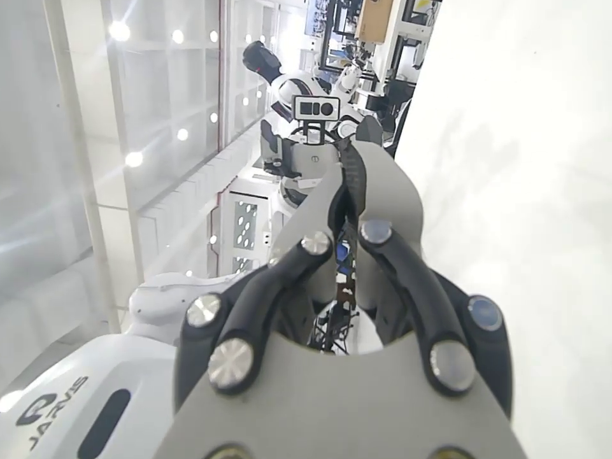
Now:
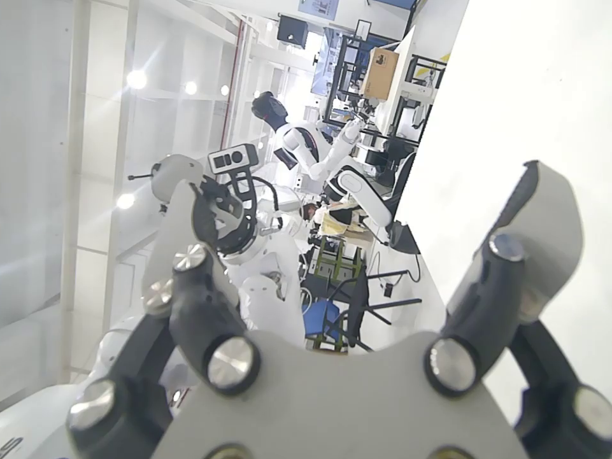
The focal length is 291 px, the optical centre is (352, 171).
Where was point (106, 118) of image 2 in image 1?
[96, 76]
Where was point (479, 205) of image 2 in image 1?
[459, 170]
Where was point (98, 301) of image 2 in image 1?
[127, 251]
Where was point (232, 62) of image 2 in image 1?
[217, 2]
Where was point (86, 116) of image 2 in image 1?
[76, 76]
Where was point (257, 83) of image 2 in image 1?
[247, 25]
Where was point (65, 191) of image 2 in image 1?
[74, 154]
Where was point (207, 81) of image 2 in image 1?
[194, 27]
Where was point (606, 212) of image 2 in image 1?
[552, 194]
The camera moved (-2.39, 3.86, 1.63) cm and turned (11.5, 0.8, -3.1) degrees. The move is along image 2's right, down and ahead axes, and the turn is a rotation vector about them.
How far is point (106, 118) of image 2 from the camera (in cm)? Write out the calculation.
Same point in image 1: (96, 76)
Lens distortion: too large to triangulate
Depth ~ 298.8 cm
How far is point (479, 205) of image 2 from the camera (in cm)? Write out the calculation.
Same point in image 1: (459, 170)
Lens distortion: small
Without the rotation = (459, 170) rotated by (-11.5, -0.8, 3.1) degrees = (455, 235)
Parallax in y = 235 - 205 = 30 px
Pixels from centre = 235 - 171 = 64 px
Depth = (focal length * move down - pixels from centre * move ahead) / parallax = (291 * 3.86 - 64 * 1.63) / 30 = (1123.26 - 104.32) / 30 = 1018.94 / 30 = 34.0 cm
